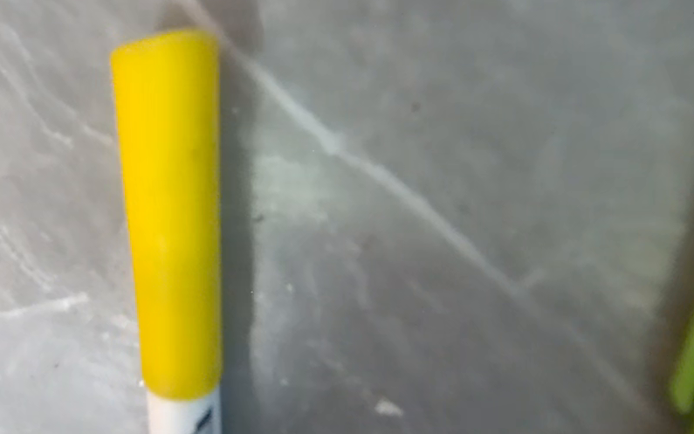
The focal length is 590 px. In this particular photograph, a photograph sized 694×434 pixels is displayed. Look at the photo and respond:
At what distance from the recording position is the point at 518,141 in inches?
2.77

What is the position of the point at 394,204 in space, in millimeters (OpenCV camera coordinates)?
(5, -1, 74)

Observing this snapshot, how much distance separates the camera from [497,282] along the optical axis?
7.5 centimetres

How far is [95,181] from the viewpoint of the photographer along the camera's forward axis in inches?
3.02

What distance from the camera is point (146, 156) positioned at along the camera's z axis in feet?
0.204

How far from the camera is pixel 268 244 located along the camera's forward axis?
7.6 cm

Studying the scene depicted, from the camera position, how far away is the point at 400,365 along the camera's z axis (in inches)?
3.12

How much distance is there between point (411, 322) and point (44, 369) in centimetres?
5.8

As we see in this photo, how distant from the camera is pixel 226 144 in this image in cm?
7.3

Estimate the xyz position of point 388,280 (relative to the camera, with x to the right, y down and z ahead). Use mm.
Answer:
(4, 7, 76)

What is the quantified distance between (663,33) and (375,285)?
0.121 ft

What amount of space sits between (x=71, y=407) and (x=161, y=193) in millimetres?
47

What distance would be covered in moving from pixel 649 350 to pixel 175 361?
54 mm

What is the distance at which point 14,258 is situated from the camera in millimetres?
82

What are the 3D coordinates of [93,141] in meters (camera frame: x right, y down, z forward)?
(-0.035, -0.010, 0.075)

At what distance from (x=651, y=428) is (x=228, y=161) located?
0.057m

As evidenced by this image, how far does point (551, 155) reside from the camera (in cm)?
7.1
